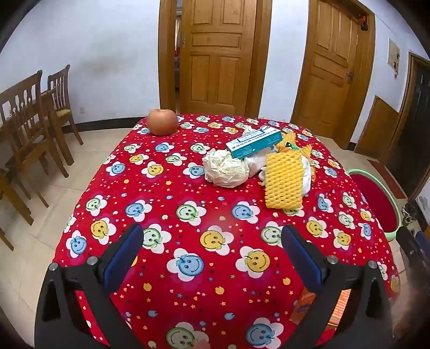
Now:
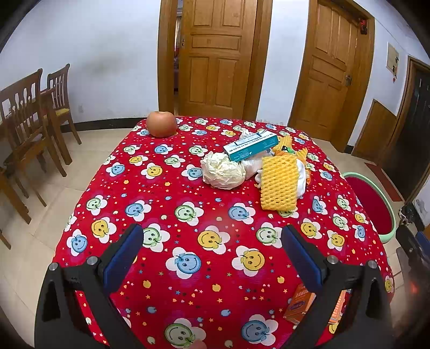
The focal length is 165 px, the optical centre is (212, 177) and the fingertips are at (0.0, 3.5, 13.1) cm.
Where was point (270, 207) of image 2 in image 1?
[275, 206]
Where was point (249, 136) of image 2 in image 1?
[252, 133]
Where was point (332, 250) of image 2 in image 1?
[338, 249]
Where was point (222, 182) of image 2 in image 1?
[225, 181]
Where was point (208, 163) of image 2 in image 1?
[210, 160]
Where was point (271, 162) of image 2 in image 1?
[275, 159]
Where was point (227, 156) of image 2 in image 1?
[230, 154]
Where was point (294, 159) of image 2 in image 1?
[299, 155]
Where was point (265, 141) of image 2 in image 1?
[268, 137]
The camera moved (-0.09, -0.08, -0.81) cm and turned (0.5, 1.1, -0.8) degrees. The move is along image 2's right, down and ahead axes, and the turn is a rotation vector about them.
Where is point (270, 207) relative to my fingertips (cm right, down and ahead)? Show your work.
Same point in image 1: (275, 206)
Lens distortion: small
With the camera's turn undone = (275, 206) rotated by (-0.5, -1.1, 0.8) degrees = (271, 208)
Parallax in x = 271 - 270 = 1 px, too small to triangulate
Depth by eye: about 21.8 cm
Right of the camera: about 8.0 cm
Down from the camera: about 4.2 cm
From the fingertips = (right, down, depth) - fingertips = (8.0, 4.2, 21.8) - (0.0, 3.5, 13.1) = (8.0, 0.7, 8.7) cm
Would closing now pinch that exact spot? no
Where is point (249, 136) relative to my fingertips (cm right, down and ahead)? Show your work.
Same point in image 1: (252, 133)
Lens distortion: small
With the camera's turn undone = (252, 133) rotated by (-0.5, -1.1, 0.8) degrees = (249, 135)
Parallax in y = 135 - 136 = -1 px, too small to triangulate
Depth by eye: about 28.6 cm
Right of the camera: about 6.6 cm
Down from the camera: about -7.4 cm
From the fingertips = (right, down, depth) - fingertips = (6.6, -7.4, 28.6) - (0.0, 3.5, 13.1) = (6.6, -10.9, 15.5) cm
Would closing now pinch that exact spot? no
